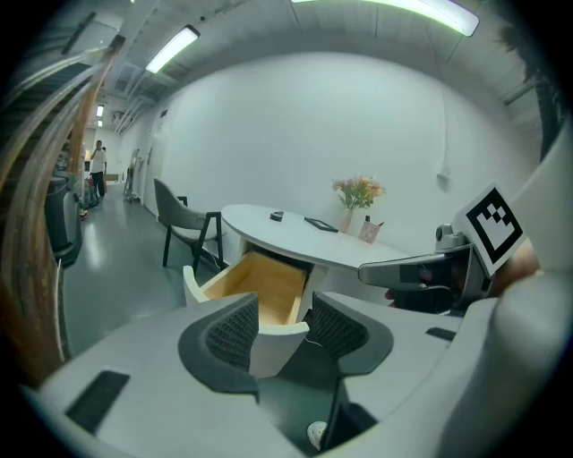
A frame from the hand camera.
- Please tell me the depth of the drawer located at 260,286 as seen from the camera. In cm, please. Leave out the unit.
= 48.9
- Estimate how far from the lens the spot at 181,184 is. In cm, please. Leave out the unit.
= 142.5
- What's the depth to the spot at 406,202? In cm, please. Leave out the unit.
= 68.9
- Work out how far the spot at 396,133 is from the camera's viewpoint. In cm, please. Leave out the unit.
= 63.8
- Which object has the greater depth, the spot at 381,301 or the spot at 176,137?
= spot at 176,137
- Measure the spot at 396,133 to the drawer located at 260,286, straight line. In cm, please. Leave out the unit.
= 118.7
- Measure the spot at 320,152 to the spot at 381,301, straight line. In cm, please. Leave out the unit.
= 111.5
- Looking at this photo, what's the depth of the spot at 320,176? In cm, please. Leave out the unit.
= 85.2
